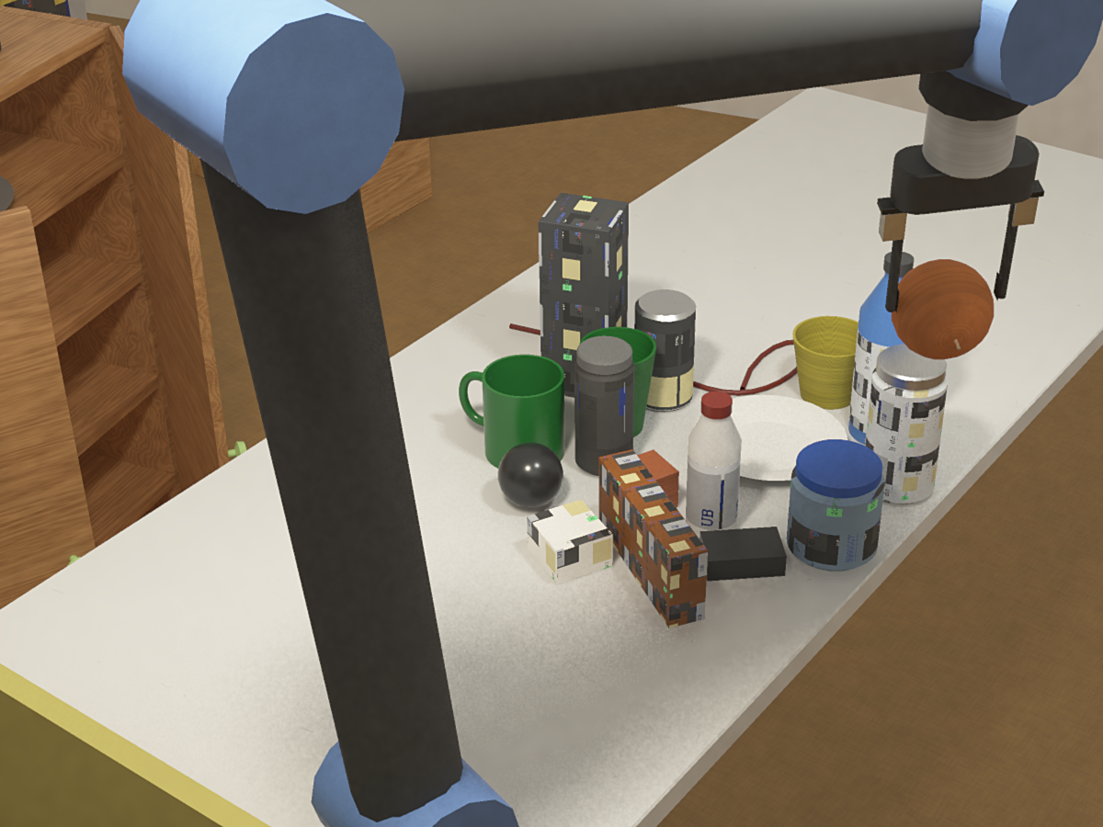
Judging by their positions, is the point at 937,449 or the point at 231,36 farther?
the point at 937,449

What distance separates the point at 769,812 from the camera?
2.448 meters

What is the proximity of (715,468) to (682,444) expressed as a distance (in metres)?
0.195

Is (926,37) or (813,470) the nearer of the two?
(926,37)

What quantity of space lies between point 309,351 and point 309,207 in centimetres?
10.6

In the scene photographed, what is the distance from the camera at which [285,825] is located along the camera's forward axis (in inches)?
56.69

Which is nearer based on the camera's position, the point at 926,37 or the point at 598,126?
the point at 926,37

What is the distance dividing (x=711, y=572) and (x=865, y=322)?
1.066ft

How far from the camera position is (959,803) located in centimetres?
245.8

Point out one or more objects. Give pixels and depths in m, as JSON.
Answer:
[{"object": "box", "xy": [569, 541], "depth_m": 1.687}, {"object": "jar", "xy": [603, 401], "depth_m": 1.788}]

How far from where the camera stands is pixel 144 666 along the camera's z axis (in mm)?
1605

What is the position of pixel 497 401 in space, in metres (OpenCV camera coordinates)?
(-0.055, -0.013, 1.812)

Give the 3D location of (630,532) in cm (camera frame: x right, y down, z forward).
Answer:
(7.5, 11.4, 168.9)

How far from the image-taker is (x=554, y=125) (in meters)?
4.399

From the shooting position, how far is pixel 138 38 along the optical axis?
95.7 cm

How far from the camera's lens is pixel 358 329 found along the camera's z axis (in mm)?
1029

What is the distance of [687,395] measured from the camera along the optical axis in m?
1.945

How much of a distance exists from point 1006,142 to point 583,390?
600mm
